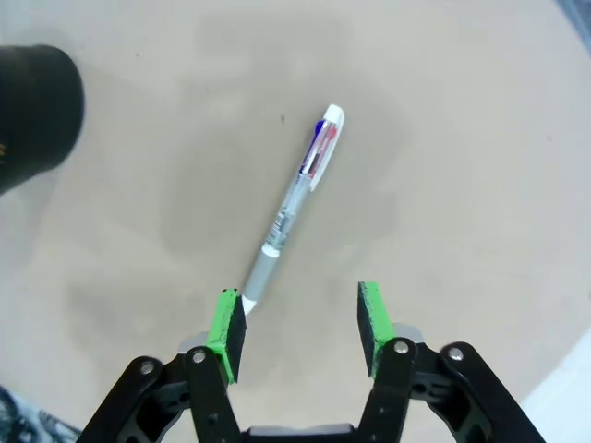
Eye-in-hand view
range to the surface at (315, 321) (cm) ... 23
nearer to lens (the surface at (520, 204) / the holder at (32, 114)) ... holder at (32, 114)
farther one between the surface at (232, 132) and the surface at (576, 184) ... surface at (576, 184)
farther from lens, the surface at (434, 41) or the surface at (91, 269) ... surface at (91, 269)
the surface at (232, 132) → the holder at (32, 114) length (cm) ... 10
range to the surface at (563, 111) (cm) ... 18
